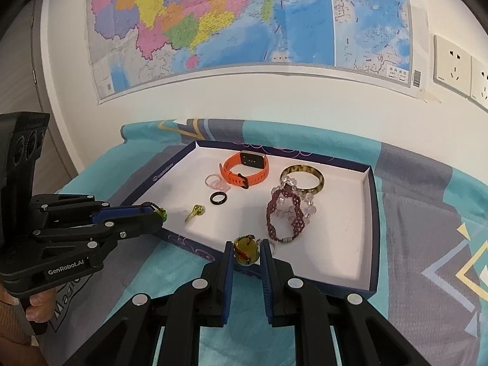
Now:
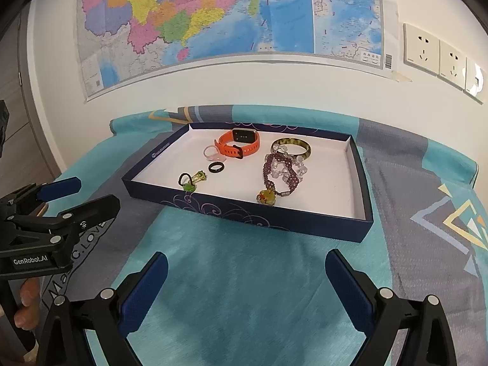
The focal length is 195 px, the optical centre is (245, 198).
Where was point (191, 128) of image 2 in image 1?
[197, 146]
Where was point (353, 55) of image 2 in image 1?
[378, 70]
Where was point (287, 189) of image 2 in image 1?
[290, 234]
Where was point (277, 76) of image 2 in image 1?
[292, 90]
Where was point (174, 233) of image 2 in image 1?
[168, 273]
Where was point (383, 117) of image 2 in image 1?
[408, 142]
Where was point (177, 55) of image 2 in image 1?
[186, 63]
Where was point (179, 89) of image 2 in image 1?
[188, 99]
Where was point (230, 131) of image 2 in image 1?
[238, 154]
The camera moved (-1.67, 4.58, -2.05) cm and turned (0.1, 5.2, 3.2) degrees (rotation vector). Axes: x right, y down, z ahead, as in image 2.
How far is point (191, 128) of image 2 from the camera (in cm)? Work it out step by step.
Match in image 1: (197, 146)
Lens distortion: too large to triangulate
Depth by eye: about 35.1 cm
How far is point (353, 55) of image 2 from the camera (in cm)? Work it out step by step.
Match in image 1: (378, 70)
Lens distortion: too large to triangulate
Depth by eye: about 23.8 cm
